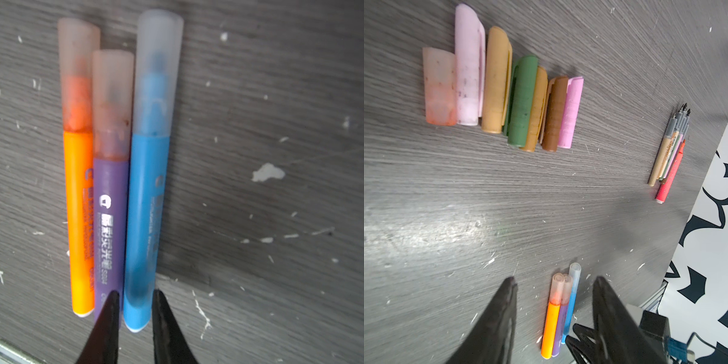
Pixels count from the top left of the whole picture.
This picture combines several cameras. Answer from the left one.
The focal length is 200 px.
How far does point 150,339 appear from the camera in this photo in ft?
0.408

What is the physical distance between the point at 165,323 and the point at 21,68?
116 mm

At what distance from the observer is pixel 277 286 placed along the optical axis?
106 mm

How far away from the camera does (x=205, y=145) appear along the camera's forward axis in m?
0.087

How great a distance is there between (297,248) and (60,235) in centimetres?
11.8

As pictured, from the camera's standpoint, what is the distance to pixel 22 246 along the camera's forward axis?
111 millimetres

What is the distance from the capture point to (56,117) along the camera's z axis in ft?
0.282

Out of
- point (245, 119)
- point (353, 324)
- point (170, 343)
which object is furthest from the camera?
point (353, 324)

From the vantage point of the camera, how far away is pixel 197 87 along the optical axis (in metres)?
0.081

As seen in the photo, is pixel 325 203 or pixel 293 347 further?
pixel 293 347

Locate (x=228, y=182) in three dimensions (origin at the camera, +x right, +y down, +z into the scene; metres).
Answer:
(0.018, 0.000, 0.091)

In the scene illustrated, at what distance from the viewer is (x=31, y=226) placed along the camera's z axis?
106 mm

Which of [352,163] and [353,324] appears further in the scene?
[353,324]

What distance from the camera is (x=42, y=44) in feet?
0.253

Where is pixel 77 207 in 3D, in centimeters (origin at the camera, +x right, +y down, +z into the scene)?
(-4.7, 1.1, 8.4)

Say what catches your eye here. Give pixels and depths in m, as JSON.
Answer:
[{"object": "translucent cap", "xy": [158, 63], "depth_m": 0.069}]

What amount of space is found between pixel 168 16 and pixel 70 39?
0.035 m

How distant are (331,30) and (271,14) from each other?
0.060 feet
